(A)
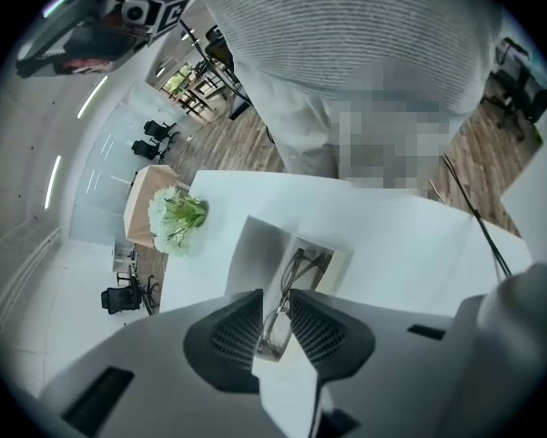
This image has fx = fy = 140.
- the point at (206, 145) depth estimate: 7.0 feet
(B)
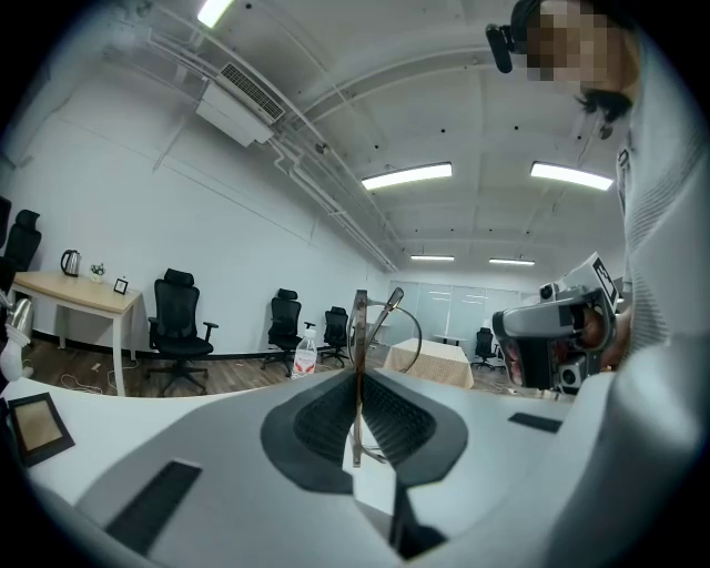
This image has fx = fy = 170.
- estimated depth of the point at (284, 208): 8.6 feet
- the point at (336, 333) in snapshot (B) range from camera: 11.4 feet
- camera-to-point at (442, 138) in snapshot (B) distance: 6.3 feet
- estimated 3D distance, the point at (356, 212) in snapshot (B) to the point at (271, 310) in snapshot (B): 9.9 feet
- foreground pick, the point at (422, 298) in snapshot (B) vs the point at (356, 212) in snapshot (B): the point at (356, 212) in snapshot (B)
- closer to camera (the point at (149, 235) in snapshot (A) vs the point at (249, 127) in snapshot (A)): the point at (149, 235) in snapshot (A)
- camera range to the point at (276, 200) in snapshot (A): 0.7 feet
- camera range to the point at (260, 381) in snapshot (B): 5.7 feet
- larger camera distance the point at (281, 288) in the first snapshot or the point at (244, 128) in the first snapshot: the point at (244, 128) in the first snapshot
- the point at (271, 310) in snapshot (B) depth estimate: 8.5 feet
